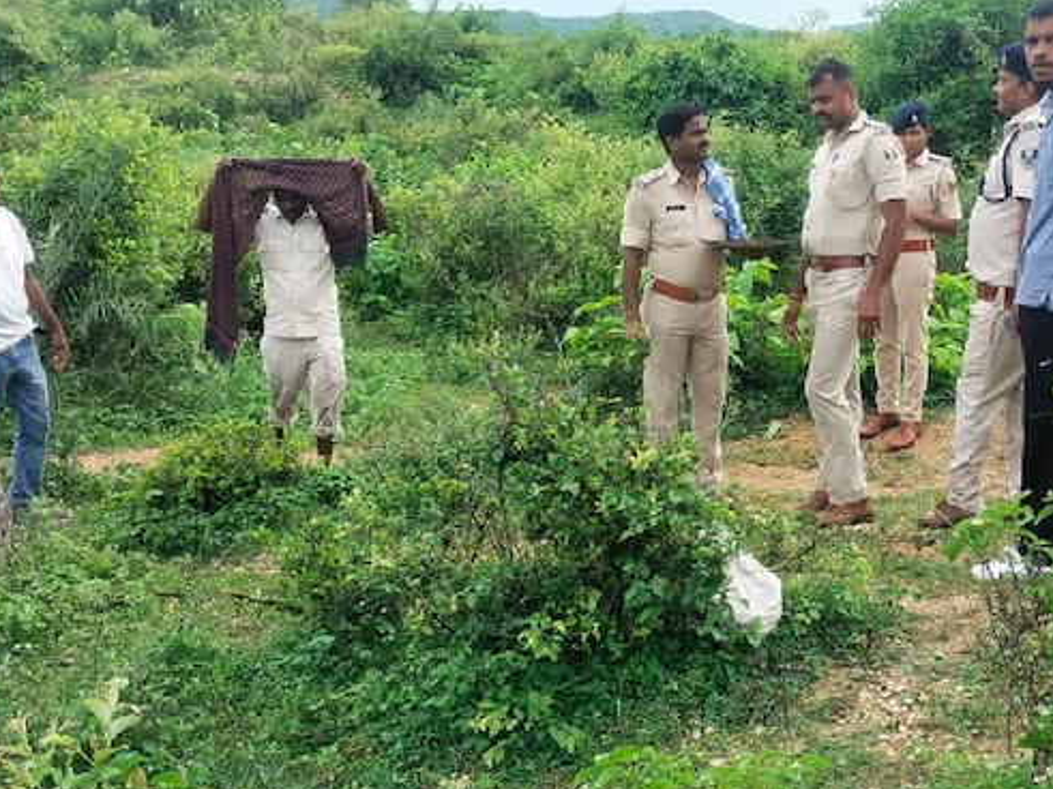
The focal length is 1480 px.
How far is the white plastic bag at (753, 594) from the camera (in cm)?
472.7
